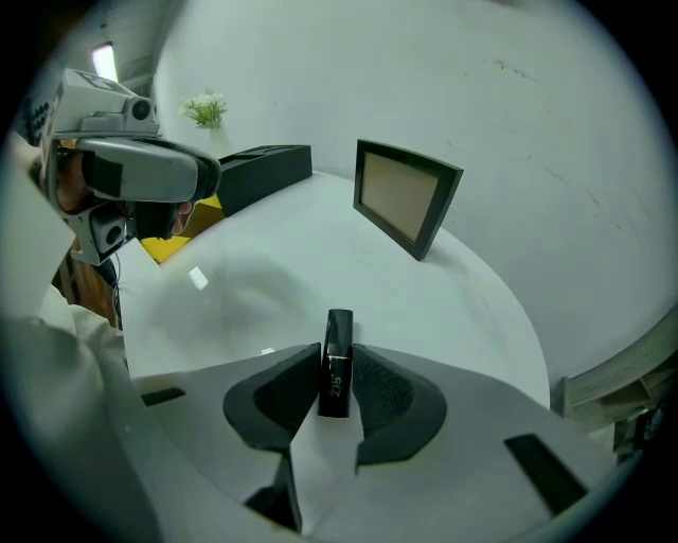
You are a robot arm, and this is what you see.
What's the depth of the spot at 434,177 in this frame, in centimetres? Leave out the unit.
12.7
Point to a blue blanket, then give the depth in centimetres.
Not in view.
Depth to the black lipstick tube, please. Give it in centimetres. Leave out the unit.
10.2
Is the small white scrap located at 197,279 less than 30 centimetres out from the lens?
Yes.
